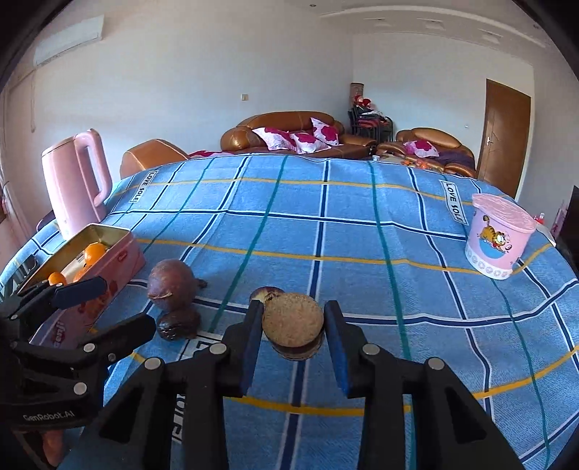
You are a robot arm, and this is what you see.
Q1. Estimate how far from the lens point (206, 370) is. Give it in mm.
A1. 63 mm

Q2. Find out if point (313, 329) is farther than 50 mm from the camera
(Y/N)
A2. Y

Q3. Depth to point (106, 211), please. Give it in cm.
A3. 37.8 cm

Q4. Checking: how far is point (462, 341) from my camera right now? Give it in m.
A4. 0.139 m

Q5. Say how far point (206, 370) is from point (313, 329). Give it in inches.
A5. 2.4 in

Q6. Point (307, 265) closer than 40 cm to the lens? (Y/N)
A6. Y

